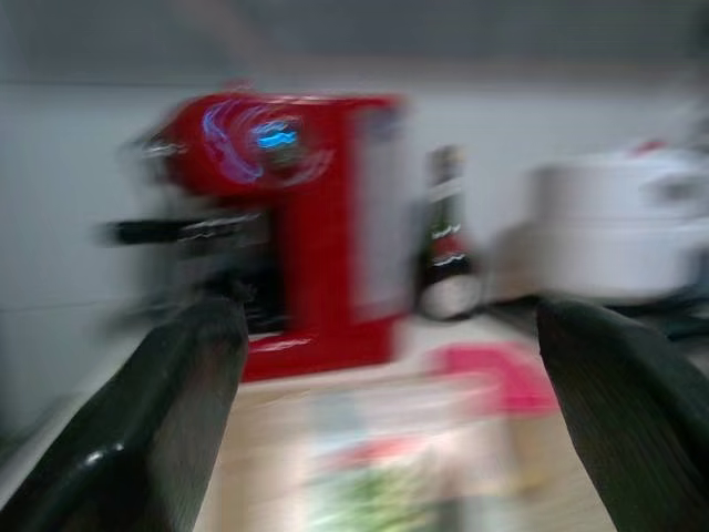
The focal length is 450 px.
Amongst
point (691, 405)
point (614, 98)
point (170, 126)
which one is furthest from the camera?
point (614, 98)

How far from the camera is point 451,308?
0.599 meters

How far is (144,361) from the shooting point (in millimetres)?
67

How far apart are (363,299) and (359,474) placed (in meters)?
0.317

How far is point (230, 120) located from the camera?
39.7cm

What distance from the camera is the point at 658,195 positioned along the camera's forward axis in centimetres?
50.6

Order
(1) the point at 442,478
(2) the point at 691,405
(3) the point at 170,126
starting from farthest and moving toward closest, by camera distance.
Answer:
(3) the point at 170,126 → (1) the point at 442,478 → (2) the point at 691,405

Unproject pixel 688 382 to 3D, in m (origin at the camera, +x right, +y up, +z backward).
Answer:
(0.046, -0.016, -0.063)

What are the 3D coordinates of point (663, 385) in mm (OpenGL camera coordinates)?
(43, -17, -63)

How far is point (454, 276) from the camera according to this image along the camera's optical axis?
59.3 centimetres

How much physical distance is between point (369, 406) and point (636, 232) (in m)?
0.487

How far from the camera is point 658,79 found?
0.835m

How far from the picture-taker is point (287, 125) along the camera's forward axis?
406 millimetres

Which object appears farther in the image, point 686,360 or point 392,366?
point 392,366

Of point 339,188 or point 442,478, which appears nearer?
point 442,478

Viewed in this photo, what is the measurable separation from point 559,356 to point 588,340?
0.042 ft

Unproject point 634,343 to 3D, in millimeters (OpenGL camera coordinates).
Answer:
(44, -12, -71)

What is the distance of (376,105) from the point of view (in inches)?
16.98

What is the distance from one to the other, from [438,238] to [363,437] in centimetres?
47.8

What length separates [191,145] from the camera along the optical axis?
0.394 meters

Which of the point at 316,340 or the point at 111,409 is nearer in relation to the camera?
the point at 111,409

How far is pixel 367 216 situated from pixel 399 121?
104 millimetres

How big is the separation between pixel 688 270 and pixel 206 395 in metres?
0.631
